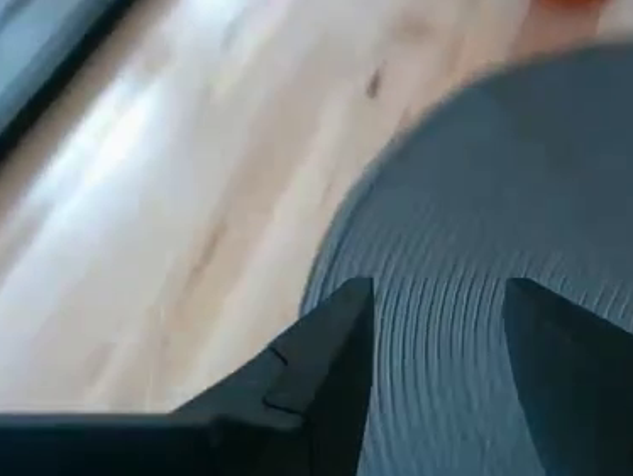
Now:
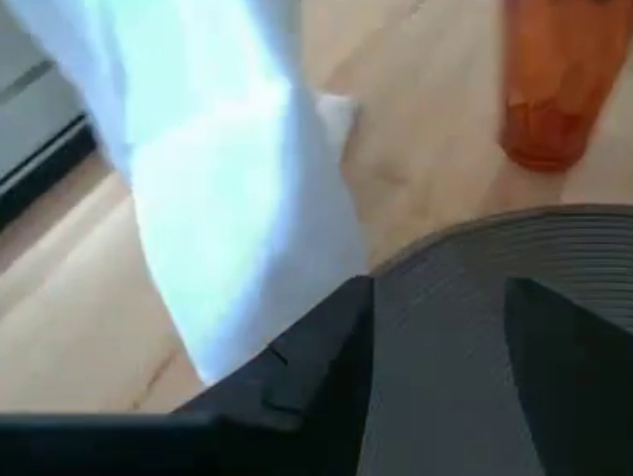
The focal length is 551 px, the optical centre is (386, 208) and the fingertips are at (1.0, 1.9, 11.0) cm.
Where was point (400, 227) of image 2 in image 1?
[426, 82]
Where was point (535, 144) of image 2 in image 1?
out of view
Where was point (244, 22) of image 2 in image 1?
out of view
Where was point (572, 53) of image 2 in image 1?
out of view
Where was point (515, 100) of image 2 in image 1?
out of view
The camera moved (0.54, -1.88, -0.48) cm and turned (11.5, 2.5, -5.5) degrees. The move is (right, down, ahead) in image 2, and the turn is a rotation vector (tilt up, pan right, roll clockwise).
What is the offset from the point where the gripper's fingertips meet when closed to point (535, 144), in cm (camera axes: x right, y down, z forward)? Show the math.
Same point in image 1: out of view, so can't triangulate
Estimated depth ≈ 35.4 cm
Right of the camera = (x − centre x) × depth / focal length = (535 − 386) × 35.4 / 551 = 9.6 cm
Down from the camera = (y − centre y) × depth / focal length = (144 − 208) × 35.4 / 551 = -4.1 cm
From the fingertips = (right, down, depth) − fingertips = (9.6, -4.1, 35.4) − (1.0, 1.9, 11.0) = (8.6, -6.0, 24.4) cm
Between the fingers? no
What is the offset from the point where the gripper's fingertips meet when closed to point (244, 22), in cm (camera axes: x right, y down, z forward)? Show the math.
Same point in image 1: out of view, so can't triangulate
Estimated depth ≈ 15.7 cm
Right of the camera = (x − centre x) × depth / focal length = (244 − 386) × 15.7 / 551 = -4.0 cm
Down from the camera = (y − centre y) × depth / focal length = (22 − 208) × 15.7 / 551 = -5.3 cm
From the fingertips = (right, down, depth) − fingertips = (-4.0, -5.3, 15.7) − (1.0, 1.9, 11.0) = (-5.0, -7.2, 4.7) cm
Between the fingers? no
